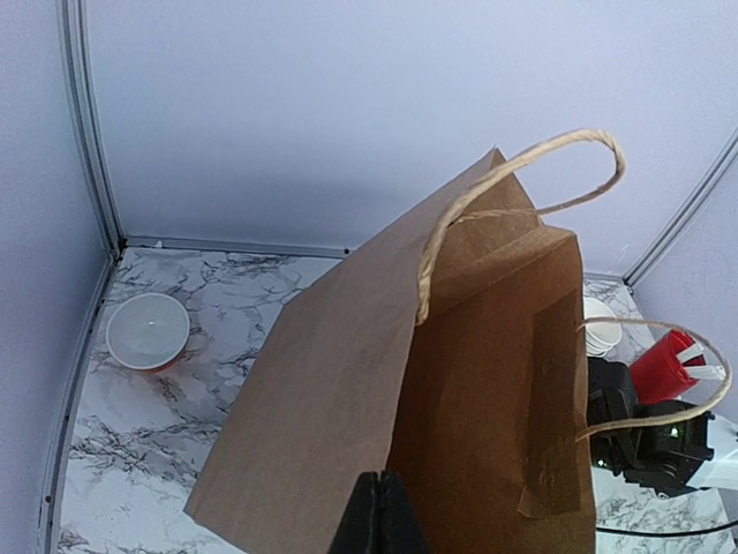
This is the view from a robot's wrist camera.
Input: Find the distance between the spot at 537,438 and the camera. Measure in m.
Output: That's 0.204 meters.
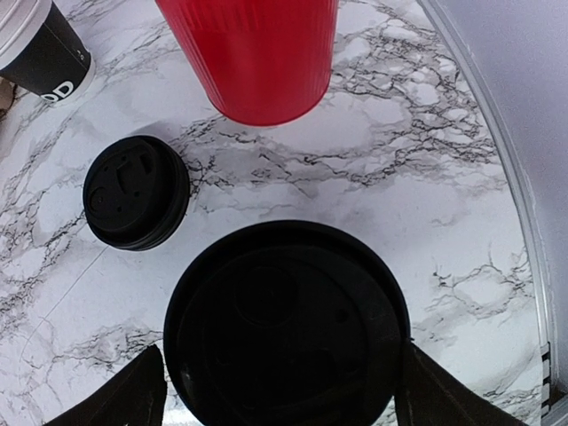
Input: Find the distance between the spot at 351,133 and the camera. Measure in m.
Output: That's 0.222 meters.
